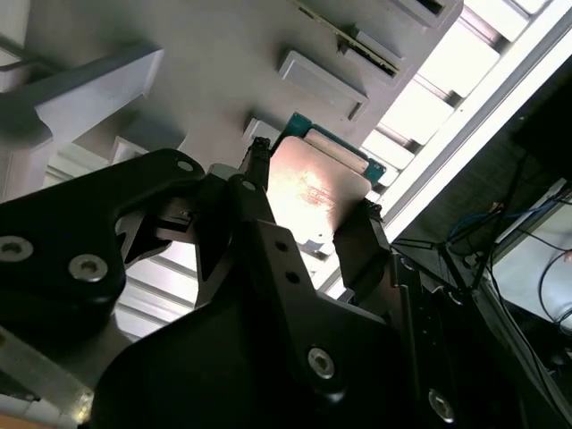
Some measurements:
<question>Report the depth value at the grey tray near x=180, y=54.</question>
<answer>21.9 cm</answer>
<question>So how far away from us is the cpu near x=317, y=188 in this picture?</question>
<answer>14.2 cm</answer>
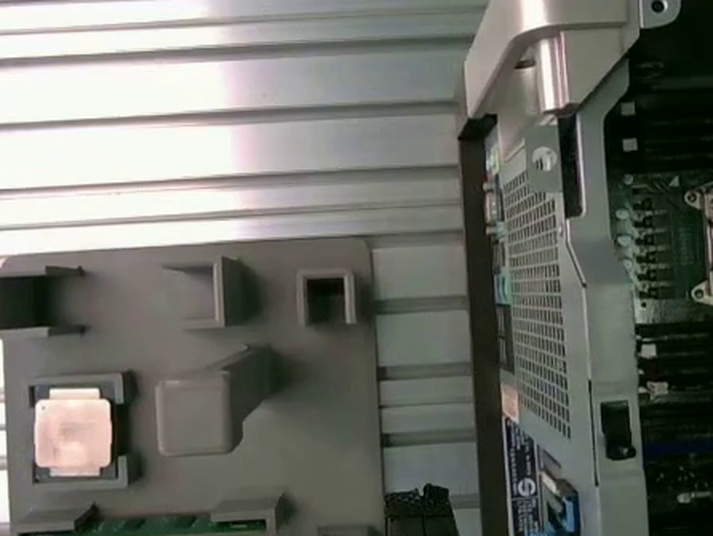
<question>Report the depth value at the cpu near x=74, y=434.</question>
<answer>36.0 cm</answer>
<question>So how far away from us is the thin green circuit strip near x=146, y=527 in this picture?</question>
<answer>35.6 cm</answer>
